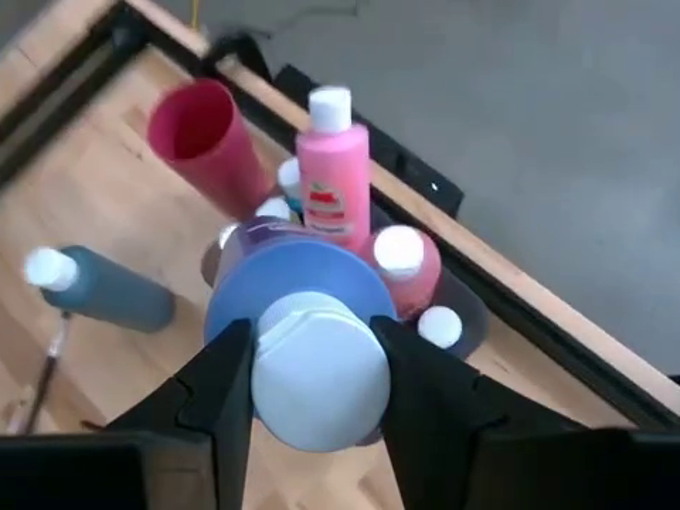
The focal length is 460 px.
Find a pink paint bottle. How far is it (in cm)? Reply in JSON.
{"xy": [332, 148], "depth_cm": 30.2}
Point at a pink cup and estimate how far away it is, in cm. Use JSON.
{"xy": [200, 140], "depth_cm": 41.9}
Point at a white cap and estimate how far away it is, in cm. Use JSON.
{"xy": [319, 366], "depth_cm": 8.6}
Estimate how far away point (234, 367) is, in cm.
7.7
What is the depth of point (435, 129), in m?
1.350
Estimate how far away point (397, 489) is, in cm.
36.6
